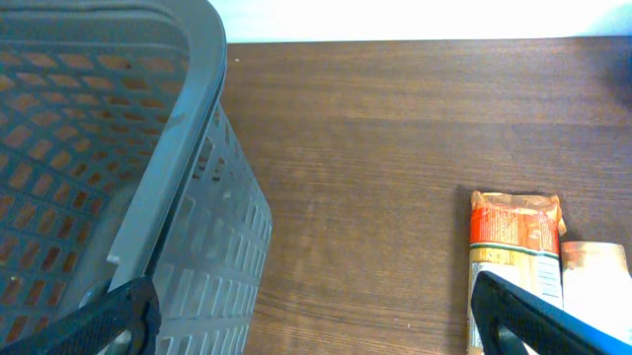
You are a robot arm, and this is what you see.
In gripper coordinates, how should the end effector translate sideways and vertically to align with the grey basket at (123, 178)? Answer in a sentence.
The gripper should go 0.265 m left and 0.121 m down.

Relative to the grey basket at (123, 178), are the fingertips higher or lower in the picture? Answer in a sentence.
The fingertips are lower in the picture.

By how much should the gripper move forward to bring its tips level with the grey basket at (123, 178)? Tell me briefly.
Approximately 0.321 m.

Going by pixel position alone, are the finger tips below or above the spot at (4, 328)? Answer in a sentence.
In the frame, the finger tips are above the spot at (4, 328).

